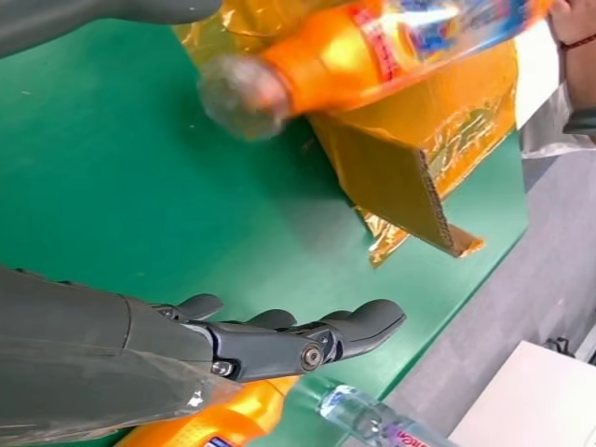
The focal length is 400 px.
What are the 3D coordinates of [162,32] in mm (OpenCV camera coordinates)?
(-80, -113, 233)

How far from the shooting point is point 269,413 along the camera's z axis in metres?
0.301

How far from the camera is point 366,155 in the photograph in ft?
0.930

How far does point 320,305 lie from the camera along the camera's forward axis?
0.396 metres

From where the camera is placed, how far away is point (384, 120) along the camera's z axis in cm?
36.6

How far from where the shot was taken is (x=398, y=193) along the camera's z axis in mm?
284

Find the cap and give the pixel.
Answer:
(240, 88)

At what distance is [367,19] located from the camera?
22.4cm

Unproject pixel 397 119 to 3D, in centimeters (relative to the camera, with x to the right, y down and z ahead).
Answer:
(9.1, -9.6, 37.7)

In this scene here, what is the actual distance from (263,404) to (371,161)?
0.645 ft

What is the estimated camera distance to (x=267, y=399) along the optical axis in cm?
30.2

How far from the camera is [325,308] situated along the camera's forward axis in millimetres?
401
